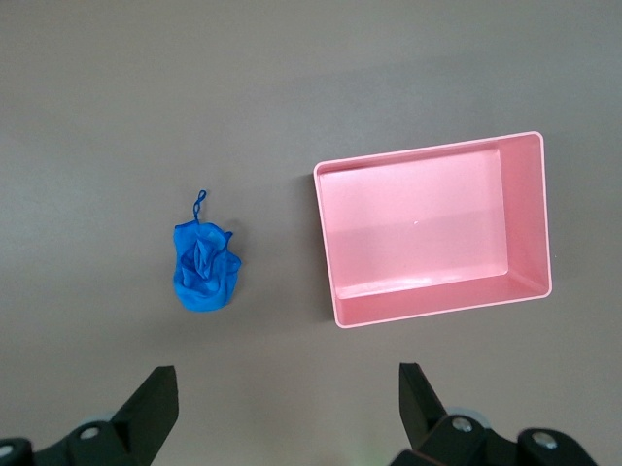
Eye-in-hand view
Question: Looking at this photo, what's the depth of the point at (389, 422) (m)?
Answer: 0.678 m

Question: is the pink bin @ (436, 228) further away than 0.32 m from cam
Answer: yes

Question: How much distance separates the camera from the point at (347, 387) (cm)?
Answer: 66.6 cm

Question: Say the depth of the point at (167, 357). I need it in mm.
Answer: 652 mm

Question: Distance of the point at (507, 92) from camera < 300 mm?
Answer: no

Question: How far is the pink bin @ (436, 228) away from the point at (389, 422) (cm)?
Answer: 36.2 cm

